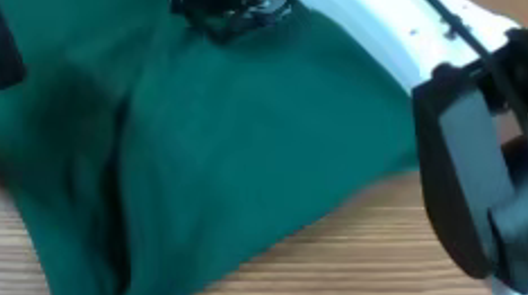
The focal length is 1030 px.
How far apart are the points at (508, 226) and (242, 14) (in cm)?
37.9
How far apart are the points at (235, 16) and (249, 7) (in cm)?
1.6
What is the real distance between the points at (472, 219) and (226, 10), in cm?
37.3
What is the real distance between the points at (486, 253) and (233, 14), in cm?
38.3
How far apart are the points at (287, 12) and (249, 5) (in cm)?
3.7
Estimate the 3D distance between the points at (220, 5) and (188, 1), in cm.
2.8
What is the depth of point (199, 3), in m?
0.860
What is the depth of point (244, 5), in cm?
86.6
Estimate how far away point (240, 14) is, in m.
0.877
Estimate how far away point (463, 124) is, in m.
0.536
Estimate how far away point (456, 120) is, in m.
0.534
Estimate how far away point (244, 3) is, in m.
0.857
